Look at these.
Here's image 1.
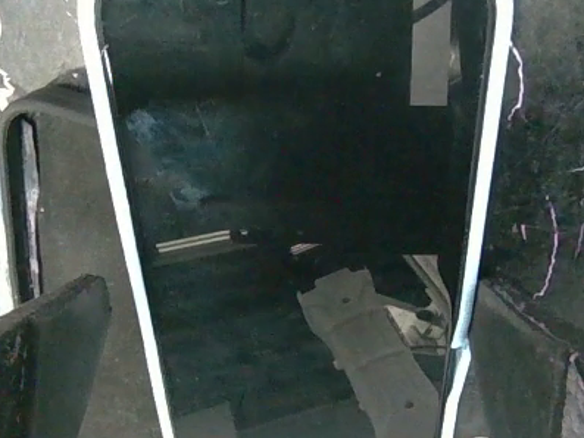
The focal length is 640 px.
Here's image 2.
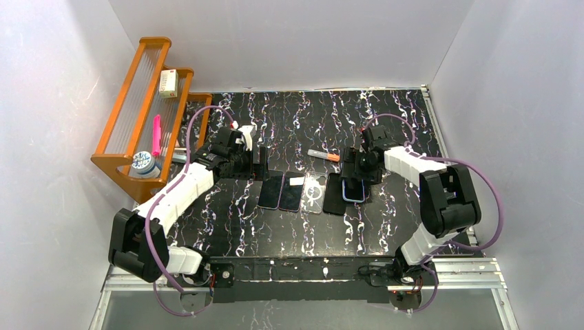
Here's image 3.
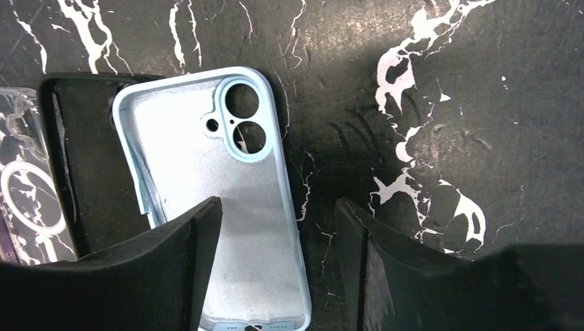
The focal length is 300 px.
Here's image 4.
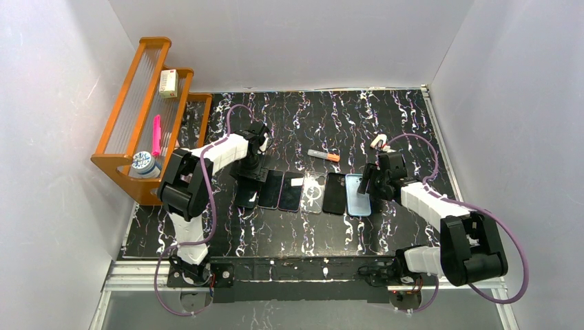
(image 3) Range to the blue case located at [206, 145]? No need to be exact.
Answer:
approximately 15 cm
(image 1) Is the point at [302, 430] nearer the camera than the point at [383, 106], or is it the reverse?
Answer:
the point at [383, 106]
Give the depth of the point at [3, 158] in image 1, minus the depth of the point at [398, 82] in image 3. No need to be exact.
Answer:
4 cm
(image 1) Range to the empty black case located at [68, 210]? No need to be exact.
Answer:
approximately 18 cm
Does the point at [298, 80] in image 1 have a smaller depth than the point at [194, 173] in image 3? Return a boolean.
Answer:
true
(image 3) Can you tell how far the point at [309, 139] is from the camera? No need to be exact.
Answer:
approximately 15 cm
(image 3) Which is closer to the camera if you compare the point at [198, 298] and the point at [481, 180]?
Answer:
the point at [198, 298]
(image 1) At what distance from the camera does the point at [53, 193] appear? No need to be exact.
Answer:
approximately 18 cm
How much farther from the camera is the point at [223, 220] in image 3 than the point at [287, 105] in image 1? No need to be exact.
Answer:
4 cm
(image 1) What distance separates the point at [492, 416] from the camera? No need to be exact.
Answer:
approximately 13 cm
